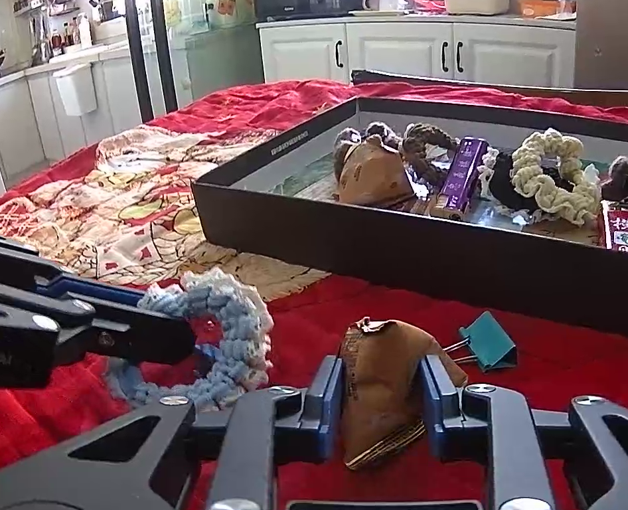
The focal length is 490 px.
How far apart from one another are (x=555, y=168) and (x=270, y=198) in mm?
185

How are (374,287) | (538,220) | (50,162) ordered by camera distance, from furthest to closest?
(50,162), (538,220), (374,287)

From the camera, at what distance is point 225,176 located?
326 mm

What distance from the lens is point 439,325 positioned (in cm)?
21.8

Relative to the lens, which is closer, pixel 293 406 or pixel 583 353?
pixel 293 406

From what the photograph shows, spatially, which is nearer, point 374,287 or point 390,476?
point 390,476

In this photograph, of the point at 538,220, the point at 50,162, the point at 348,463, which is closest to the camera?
the point at 348,463

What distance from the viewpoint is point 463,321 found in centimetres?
21.8

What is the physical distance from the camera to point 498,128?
1.254 feet

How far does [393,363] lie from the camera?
136 mm

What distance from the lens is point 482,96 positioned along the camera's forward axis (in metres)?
0.518

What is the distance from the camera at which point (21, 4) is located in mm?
3086

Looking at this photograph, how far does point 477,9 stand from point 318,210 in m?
1.723

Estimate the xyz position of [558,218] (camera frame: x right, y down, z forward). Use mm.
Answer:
(147, -22, 273)

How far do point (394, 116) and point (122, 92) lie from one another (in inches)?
96.38

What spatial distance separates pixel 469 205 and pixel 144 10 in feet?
6.101

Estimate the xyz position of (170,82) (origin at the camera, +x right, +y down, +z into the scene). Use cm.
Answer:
(-59.3, -68.1, 185.2)

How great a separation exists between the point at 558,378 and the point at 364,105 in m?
0.332

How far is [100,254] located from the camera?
0.313m

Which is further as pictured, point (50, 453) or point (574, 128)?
point (574, 128)

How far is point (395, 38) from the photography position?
174.3cm

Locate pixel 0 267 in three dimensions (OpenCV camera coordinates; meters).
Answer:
(-0.125, 0.005, 0.167)

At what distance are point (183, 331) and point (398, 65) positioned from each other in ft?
5.957
